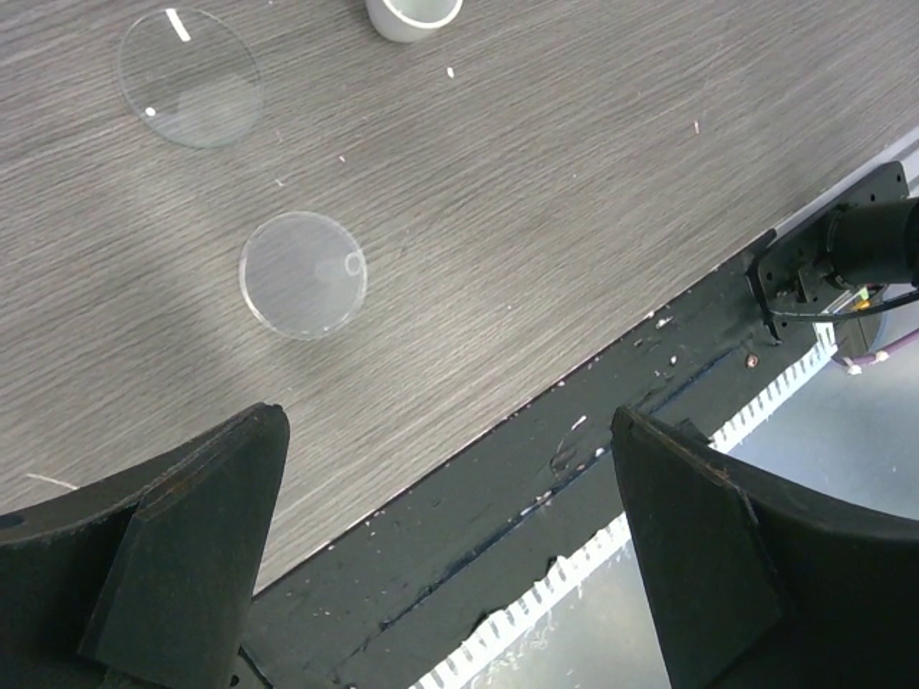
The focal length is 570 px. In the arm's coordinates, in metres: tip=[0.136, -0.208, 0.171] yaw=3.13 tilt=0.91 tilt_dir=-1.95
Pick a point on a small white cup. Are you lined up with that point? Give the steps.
Small white cup: pixel (399, 20)
Spot straight below the gripper: (323, 370)
Error right in the image ≈ 0.027 m
Error up in the image ≈ 0.164 m
Image right, in the arm's axes = (cos(yaw), sin(yaw)) = (cos(3.13), sin(3.13)) = (-1.000, 0.012)
Image up, in the arm's axes = (-sin(yaw), cos(yaw)) = (-0.012, -1.000)
Move = error right * image right + error up * image up = 0.027 * (-1.000, 0.012) + 0.164 * (-0.012, -1.000) = (-0.029, -0.164) m
New position = tip + move = (0.136, -0.208) + (-0.029, -0.164) = (0.107, -0.372) m
Distance to move = sqrt((-0.029)^2 + (-0.164)^2) = 0.167 m
Lined up (within 0.02 m)? 0.167 >= 0.02, so no
